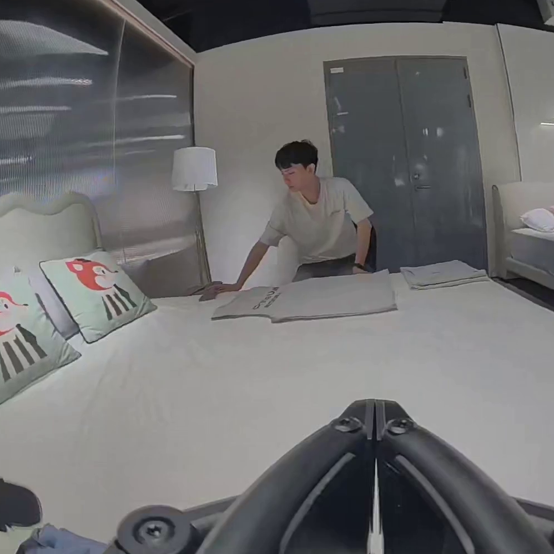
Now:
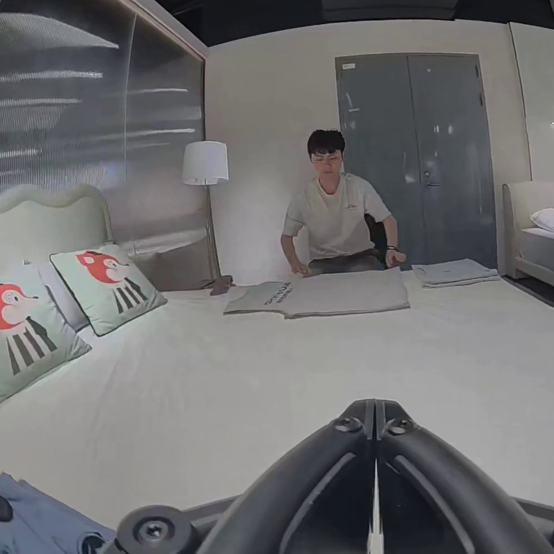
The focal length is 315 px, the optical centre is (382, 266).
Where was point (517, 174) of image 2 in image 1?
[506, 175]
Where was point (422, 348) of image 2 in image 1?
[409, 350]
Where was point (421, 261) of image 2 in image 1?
[410, 263]
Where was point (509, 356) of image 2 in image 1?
[498, 355]
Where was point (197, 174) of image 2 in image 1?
[187, 180]
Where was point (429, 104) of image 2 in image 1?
[418, 106]
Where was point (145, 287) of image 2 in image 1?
[134, 293]
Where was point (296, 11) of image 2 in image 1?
[284, 16]
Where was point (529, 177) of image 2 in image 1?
[519, 178]
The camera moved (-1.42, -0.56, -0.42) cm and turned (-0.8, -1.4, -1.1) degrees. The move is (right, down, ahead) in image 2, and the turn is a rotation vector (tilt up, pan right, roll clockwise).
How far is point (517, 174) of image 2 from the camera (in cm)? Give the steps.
Match in image 1: (506, 175)
Lens distortion: too large to triangulate
Depth ≈ 295.4 cm
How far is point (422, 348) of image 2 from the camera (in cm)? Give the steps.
Match in image 1: (409, 350)
Lens distortion: small
Without the rotation = (409, 350) rotated by (0.8, 1.4, 1.1) degrees = (415, 346)
Shift in x = 415 − 422 = -7 px, too small to triangulate
Depth ≈ 66.2 cm
